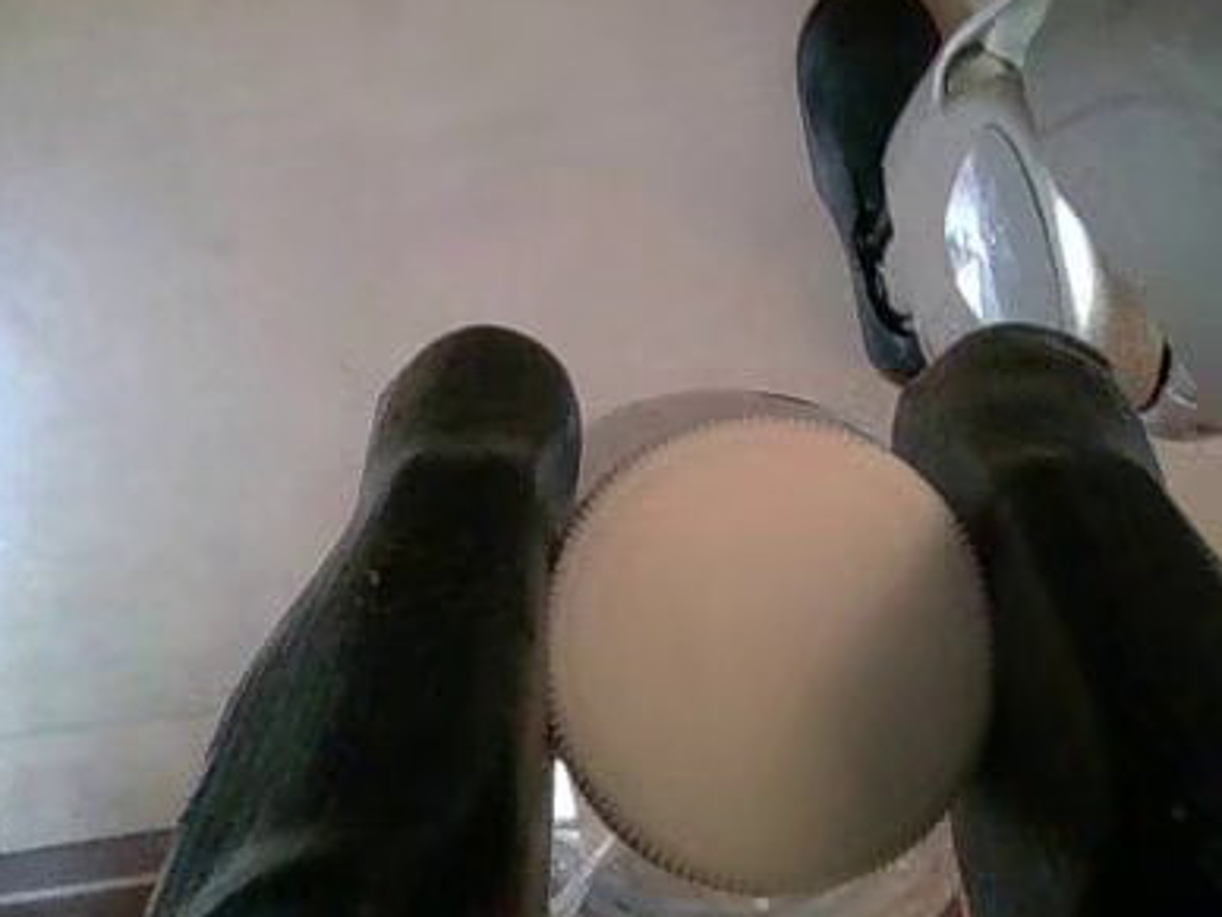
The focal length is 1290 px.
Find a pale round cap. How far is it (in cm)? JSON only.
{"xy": [773, 647], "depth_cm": 7.5}
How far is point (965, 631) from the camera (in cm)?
7.5
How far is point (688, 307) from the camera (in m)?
0.62
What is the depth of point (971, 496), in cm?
8.0
